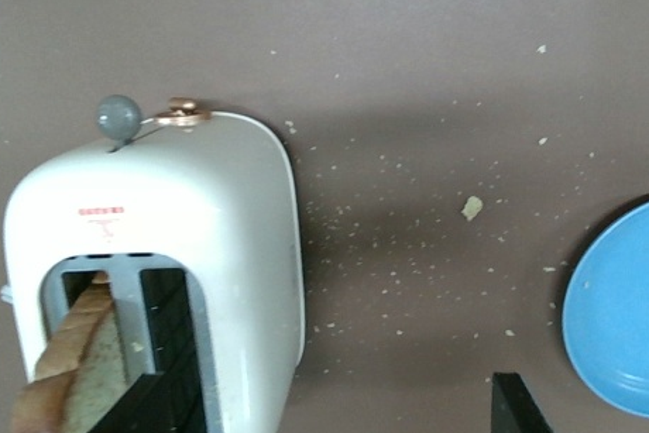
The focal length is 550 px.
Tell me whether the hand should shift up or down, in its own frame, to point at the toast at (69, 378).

down

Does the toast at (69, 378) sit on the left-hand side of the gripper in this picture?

yes

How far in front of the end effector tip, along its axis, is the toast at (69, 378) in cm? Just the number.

7.5

